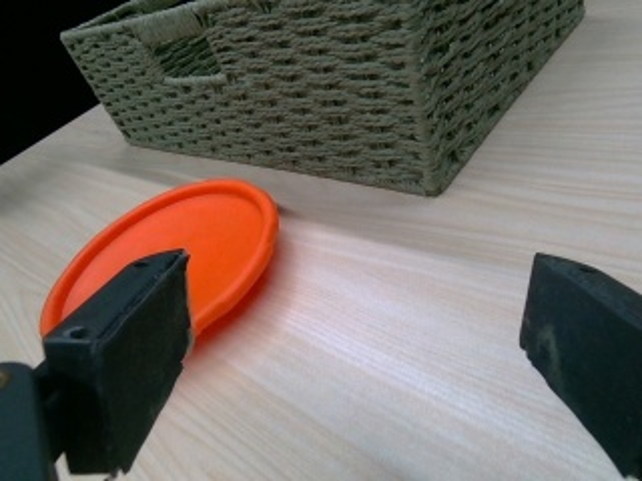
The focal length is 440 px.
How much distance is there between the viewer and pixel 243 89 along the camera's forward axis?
0.293 m

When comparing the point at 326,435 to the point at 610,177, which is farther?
the point at 610,177

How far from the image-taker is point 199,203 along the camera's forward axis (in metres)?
0.300

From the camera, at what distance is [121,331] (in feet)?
0.222

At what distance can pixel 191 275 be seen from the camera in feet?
0.844

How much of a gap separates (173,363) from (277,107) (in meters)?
0.225

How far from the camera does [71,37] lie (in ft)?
1.313

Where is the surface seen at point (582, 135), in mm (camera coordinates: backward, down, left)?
(-246, -59, -147)

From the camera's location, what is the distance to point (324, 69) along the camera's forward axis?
0.240 metres

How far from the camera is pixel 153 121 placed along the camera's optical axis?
0.406m

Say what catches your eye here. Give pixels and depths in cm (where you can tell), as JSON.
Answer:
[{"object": "basket", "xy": [340, 91], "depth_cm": 24.2}, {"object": "plate", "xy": [179, 245]}]

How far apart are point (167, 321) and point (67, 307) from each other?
21.5 centimetres

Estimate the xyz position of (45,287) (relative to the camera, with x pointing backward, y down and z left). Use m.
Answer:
(-0.312, 0.034, 0.201)

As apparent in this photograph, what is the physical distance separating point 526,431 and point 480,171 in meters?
0.152

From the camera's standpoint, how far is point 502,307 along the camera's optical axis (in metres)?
0.181

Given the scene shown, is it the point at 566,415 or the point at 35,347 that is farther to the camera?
the point at 35,347

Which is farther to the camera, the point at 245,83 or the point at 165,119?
the point at 165,119

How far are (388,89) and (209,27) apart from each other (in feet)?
0.432
